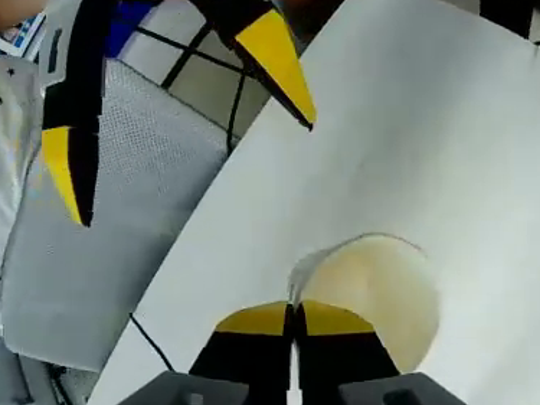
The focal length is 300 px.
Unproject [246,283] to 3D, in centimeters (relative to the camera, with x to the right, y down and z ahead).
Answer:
(-2.2, 7.8, 28.6)

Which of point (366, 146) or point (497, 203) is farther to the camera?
point (366, 146)

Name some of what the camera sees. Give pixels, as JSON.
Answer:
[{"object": "grey chair", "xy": [92, 231]}]

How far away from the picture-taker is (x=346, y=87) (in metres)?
0.267

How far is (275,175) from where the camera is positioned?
288 mm

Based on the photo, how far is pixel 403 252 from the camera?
0.116 m

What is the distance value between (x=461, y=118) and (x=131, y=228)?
0.347 m

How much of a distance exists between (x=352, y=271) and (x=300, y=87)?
2.97 inches

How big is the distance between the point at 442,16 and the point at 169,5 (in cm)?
140.5

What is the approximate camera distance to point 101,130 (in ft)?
0.794

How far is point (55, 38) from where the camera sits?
112 millimetres

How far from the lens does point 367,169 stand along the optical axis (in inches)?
9.83

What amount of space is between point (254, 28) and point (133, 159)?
0.210m

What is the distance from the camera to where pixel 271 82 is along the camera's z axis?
115 millimetres

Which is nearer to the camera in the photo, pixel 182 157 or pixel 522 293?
pixel 522 293

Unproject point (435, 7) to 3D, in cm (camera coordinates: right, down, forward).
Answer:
(17.0, -19.6, 23.1)

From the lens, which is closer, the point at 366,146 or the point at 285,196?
the point at 366,146

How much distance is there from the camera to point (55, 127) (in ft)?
0.376
